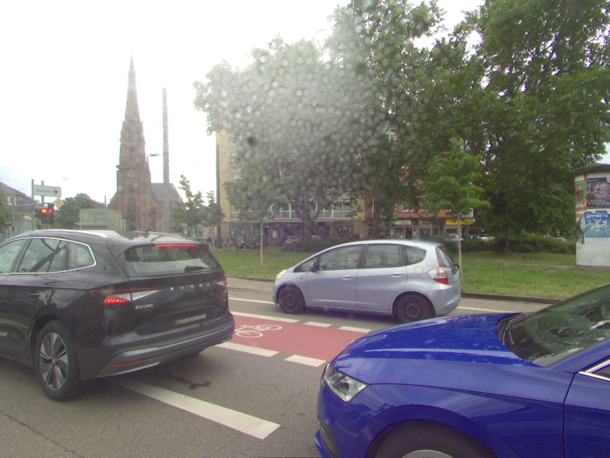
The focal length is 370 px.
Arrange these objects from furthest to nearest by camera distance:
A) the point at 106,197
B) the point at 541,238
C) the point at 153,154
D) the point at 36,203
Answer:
the point at 106,197 → the point at 36,203 → the point at 541,238 → the point at 153,154

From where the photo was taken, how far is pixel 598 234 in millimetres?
15175

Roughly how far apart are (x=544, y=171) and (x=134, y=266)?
1158 inches

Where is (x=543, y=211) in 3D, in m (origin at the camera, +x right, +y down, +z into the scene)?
(14.35, -0.99, 22.96)

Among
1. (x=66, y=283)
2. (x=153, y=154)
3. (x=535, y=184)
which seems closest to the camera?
(x=66, y=283)

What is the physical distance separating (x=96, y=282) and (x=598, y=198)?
59.2 ft

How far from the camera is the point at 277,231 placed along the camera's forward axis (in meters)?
50.9

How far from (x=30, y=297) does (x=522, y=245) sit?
32.7 meters

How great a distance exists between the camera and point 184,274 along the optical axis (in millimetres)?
3761

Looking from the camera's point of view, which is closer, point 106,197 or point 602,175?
point 602,175

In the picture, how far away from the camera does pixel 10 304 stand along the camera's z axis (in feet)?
12.9

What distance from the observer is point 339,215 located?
169 ft

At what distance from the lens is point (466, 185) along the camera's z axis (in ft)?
45.5

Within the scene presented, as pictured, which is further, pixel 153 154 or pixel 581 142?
pixel 153 154

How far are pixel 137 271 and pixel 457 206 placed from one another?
40.6ft

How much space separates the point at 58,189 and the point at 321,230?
3536 cm

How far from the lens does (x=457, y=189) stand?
13.8 meters

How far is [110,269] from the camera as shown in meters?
3.43

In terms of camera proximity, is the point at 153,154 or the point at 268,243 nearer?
the point at 153,154

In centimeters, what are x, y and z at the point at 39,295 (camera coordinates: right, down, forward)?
(-269, 65, 371)

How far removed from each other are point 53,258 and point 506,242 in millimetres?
28978

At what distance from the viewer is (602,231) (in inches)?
594

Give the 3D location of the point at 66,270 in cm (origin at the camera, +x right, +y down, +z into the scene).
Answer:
(-239, 40, 367)
